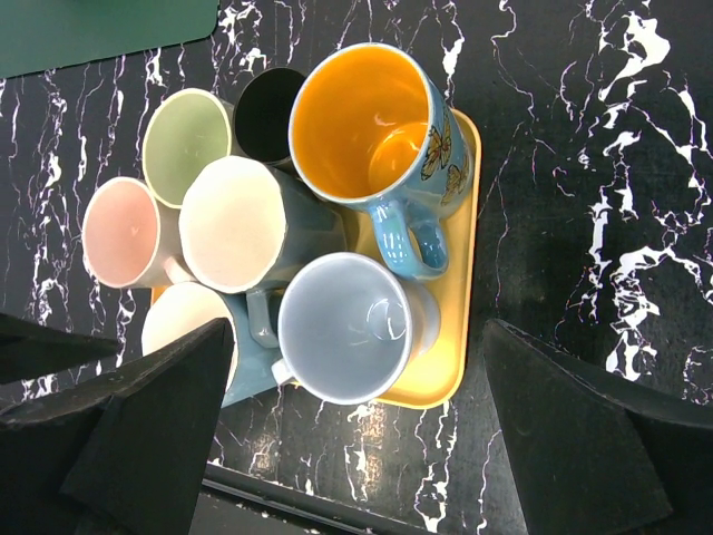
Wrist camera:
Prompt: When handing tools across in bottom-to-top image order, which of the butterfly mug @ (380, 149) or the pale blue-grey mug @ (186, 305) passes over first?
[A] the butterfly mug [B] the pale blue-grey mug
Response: B

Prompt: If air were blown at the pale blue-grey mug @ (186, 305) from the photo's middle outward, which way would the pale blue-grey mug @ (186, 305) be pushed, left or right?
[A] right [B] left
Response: B

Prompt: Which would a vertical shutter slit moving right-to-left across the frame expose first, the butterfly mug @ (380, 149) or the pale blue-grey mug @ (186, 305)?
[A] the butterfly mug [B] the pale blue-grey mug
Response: A

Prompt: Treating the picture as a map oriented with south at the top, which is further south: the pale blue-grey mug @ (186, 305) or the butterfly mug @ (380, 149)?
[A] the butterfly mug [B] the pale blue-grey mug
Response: A

